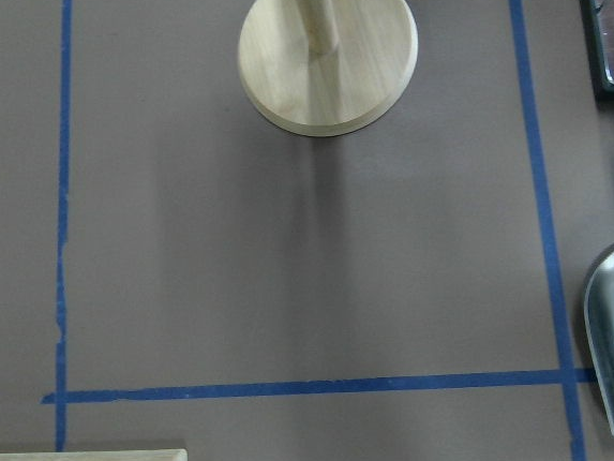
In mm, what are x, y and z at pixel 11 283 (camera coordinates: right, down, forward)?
(-265, 48, 444)

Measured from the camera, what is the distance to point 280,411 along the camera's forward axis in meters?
0.386

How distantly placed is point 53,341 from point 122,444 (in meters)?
0.108

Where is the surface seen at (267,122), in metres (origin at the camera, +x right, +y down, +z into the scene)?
(-0.034, -0.092, 0.426)

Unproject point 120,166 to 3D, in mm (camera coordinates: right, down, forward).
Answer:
(-166, -57, 444)

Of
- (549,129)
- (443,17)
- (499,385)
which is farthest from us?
(443,17)

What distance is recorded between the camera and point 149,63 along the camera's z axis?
1.494 feet

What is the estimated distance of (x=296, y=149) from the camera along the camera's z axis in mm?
418

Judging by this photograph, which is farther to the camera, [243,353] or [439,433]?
[243,353]

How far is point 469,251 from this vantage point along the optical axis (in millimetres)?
381

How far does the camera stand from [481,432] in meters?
0.359

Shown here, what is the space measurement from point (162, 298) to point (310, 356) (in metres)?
0.134

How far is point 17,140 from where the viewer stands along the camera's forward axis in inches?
18.36

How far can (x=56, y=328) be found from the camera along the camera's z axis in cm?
42.9

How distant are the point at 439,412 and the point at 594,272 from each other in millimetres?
146

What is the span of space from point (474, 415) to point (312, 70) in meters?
0.300

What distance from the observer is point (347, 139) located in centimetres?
41.2

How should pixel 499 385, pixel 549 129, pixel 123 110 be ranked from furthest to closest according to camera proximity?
pixel 123 110 > pixel 549 129 > pixel 499 385

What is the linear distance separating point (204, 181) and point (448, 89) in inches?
8.55

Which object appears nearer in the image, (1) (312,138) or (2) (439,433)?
(2) (439,433)

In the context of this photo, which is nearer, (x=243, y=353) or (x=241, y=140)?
(x=243, y=353)

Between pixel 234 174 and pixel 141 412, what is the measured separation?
0.211 m

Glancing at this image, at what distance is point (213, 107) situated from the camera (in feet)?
1.435
